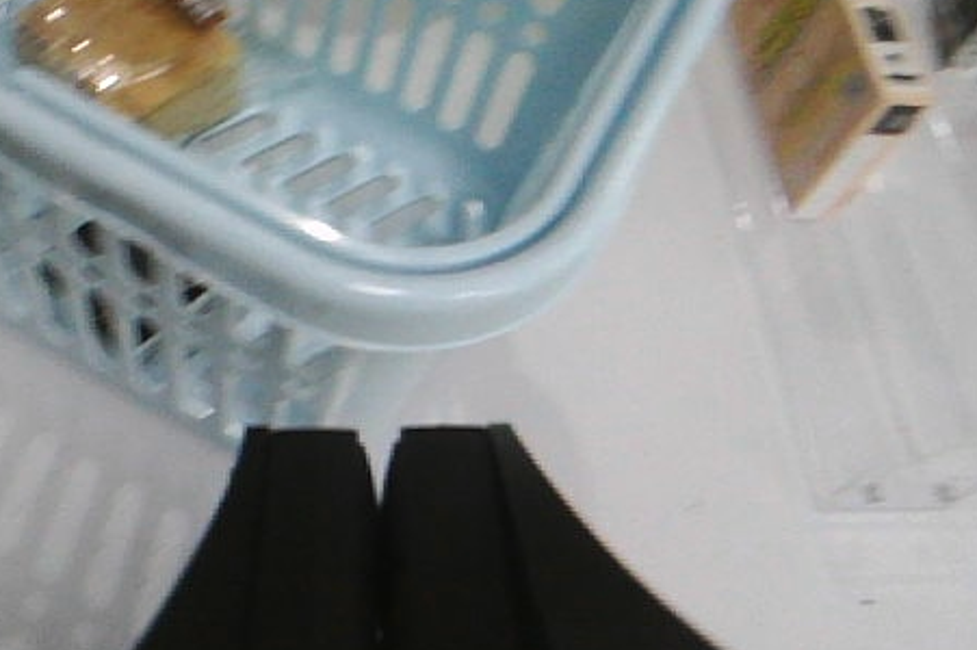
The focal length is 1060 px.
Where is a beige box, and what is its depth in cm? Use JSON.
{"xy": [835, 66], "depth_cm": 47.3}
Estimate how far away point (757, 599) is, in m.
0.40
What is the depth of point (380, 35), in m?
0.48
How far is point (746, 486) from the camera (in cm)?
42.4
